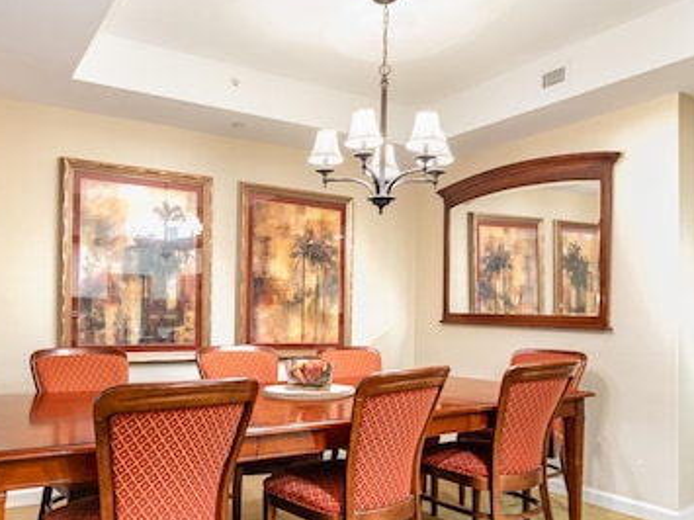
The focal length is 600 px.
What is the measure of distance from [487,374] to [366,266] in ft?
4.13

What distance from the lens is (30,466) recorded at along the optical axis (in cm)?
152

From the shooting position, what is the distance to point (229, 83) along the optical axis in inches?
147

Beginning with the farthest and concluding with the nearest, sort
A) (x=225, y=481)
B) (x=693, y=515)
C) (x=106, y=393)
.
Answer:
(x=693, y=515)
(x=225, y=481)
(x=106, y=393)

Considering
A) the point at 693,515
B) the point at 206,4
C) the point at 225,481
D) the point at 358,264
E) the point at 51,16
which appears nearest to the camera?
the point at 225,481

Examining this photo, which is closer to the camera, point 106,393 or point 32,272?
point 106,393

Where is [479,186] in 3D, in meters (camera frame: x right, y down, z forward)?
(0.97, -0.54, 4.81)

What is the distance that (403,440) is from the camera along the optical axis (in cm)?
220

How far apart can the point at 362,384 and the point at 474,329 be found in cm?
298

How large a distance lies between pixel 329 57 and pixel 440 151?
1.19m

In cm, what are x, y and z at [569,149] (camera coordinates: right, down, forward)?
(142, -70, 428)

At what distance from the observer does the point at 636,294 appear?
3.89 meters

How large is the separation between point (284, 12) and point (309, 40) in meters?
0.34

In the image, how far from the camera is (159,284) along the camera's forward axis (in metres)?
3.82

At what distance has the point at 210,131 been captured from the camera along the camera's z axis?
4142mm

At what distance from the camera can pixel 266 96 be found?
391cm

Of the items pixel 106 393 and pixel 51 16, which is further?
pixel 51 16

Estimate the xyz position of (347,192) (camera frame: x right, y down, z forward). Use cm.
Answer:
(-3, -53, 492)

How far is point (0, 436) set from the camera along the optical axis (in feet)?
5.42

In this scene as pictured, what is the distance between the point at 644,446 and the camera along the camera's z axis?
375cm

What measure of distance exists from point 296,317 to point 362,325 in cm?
69

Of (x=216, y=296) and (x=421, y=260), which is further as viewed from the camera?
(x=421, y=260)

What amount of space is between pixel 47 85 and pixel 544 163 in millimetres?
3208
